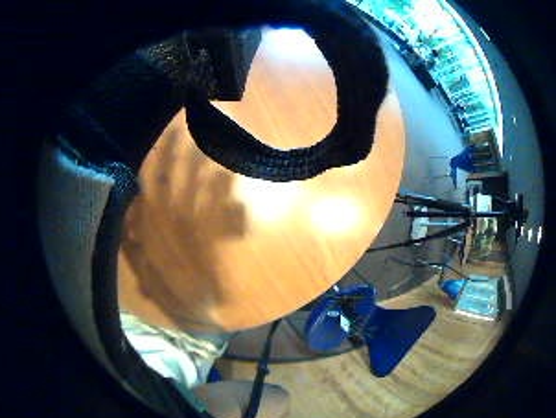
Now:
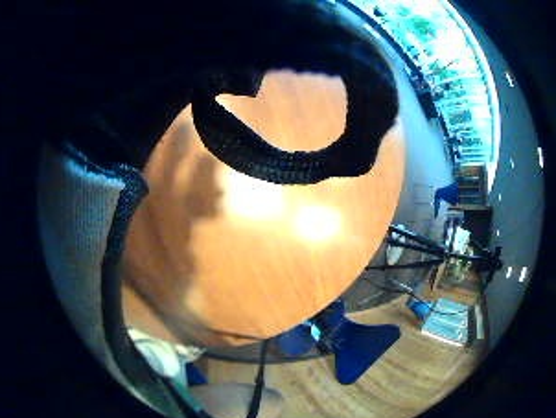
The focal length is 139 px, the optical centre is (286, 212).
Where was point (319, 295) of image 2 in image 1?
[326, 260]
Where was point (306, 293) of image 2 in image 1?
[308, 257]
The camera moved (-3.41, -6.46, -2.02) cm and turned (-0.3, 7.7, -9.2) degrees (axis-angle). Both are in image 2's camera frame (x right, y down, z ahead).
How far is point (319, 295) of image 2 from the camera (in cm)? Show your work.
Match in image 1: (326, 260)
Lens distortion: too large to triangulate
Depth by eye ≈ 20.0 cm
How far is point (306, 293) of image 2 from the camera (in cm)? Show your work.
Match in image 1: (308, 257)
Lens distortion: too large to triangulate
Depth by eye ≈ 18.9 cm
